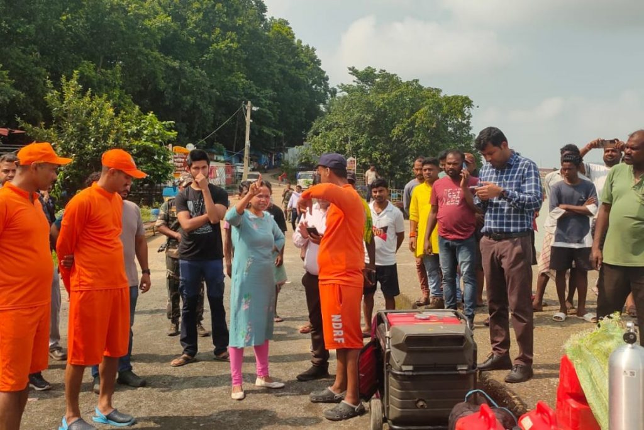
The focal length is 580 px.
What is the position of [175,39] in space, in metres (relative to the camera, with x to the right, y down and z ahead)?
(-13.22, -15.87, 52.56)

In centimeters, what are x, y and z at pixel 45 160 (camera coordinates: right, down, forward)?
(-190, -37, 399)

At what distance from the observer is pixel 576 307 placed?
24.2ft

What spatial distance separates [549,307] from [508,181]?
3172 millimetres

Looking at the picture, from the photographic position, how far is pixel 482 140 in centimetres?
488

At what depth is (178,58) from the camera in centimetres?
5334

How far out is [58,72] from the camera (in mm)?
37031

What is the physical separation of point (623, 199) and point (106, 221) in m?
3.92

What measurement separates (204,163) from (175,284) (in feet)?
6.68

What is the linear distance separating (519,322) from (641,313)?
0.91 meters

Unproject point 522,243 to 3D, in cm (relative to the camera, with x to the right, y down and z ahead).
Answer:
(166, 23, 482)

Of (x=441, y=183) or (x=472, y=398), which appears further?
(x=441, y=183)

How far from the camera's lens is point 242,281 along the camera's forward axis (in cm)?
528

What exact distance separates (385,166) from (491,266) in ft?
117

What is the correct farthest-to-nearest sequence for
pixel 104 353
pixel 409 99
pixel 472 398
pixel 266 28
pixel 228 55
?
pixel 266 28 → pixel 228 55 → pixel 409 99 → pixel 104 353 → pixel 472 398

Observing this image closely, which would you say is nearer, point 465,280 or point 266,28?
point 465,280

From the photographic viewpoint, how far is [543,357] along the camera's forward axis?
5363mm

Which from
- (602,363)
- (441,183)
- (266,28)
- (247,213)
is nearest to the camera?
(602,363)

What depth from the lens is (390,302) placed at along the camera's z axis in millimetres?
6953

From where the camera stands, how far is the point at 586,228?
6.73m

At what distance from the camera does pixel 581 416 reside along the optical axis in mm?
2654

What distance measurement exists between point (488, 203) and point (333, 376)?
2274 millimetres

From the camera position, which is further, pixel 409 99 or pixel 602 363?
pixel 409 99
